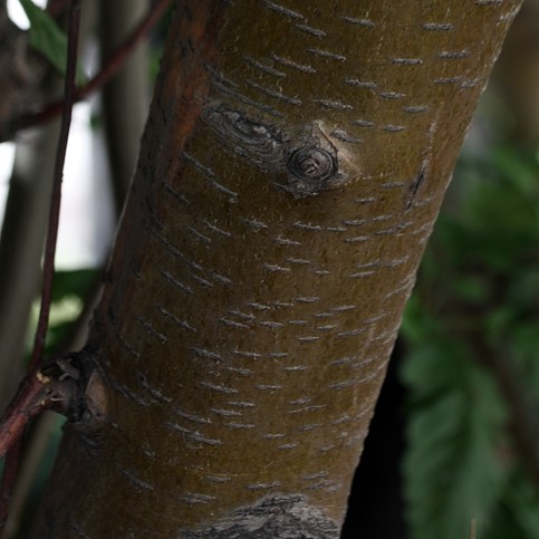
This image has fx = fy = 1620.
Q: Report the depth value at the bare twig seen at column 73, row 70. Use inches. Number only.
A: 20.9
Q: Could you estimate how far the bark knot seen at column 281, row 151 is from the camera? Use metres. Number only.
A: 0.512
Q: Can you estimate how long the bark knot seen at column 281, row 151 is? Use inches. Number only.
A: 1.9
